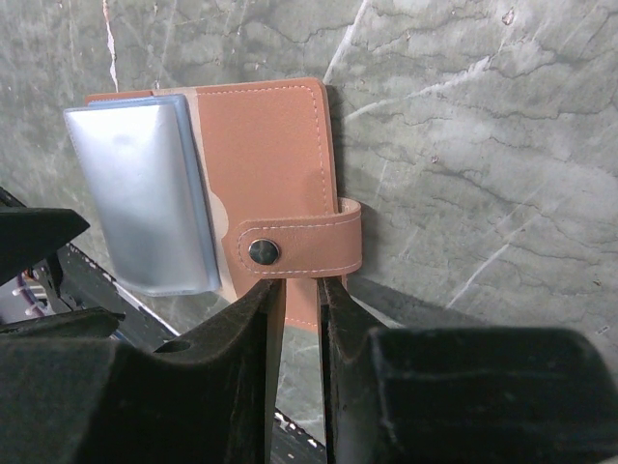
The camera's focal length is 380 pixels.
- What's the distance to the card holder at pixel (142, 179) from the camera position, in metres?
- 0.169 metres
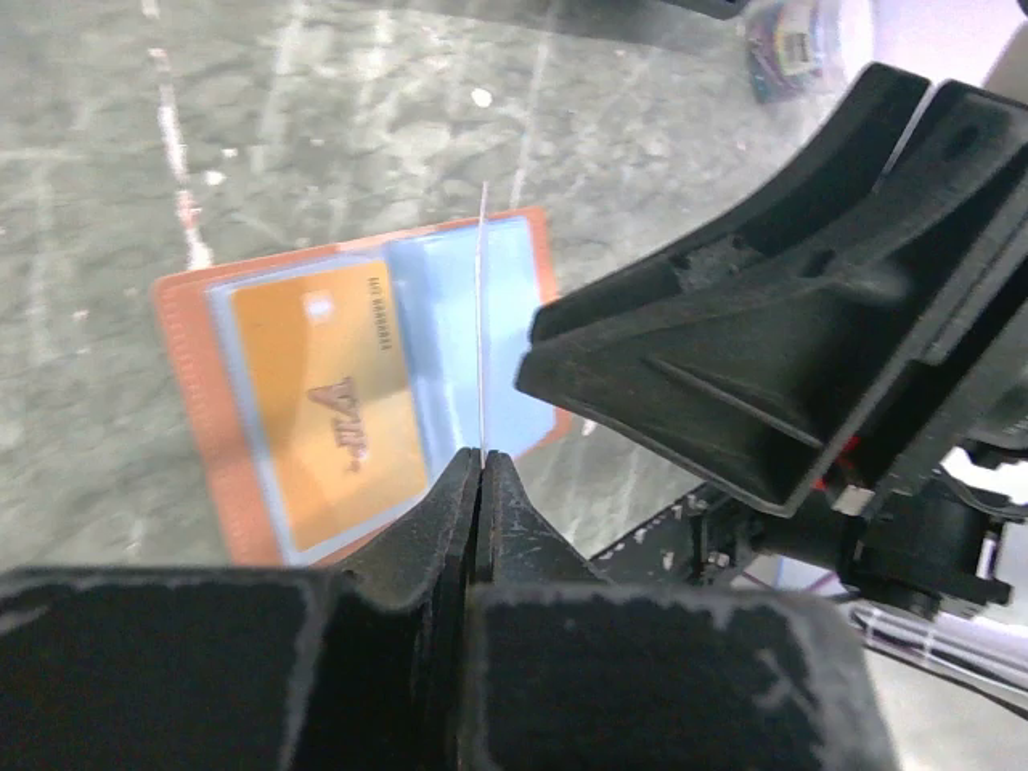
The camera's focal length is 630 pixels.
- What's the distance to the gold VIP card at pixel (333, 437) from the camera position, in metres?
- 0.206 metres
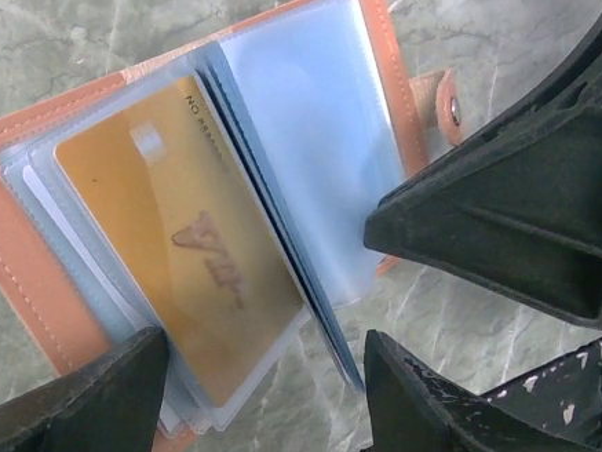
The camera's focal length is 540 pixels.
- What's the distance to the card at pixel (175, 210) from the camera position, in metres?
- 0.160 metres
